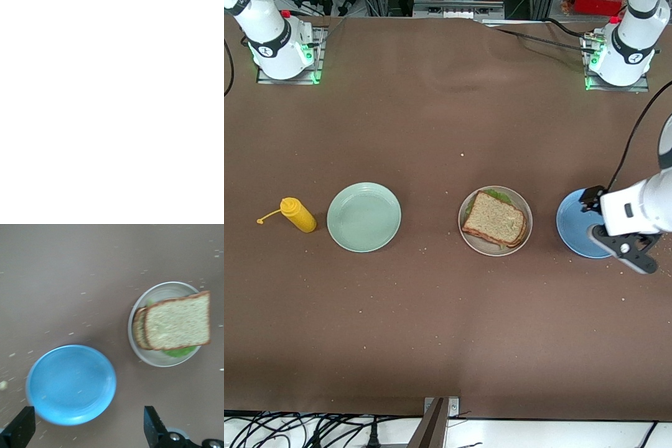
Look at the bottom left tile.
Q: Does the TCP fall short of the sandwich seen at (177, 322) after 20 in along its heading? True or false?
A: False
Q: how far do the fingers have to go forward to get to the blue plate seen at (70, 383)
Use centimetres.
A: 26.4 cm
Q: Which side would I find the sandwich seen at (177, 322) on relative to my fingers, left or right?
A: Right
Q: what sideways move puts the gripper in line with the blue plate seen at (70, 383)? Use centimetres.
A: 6.3 cm left
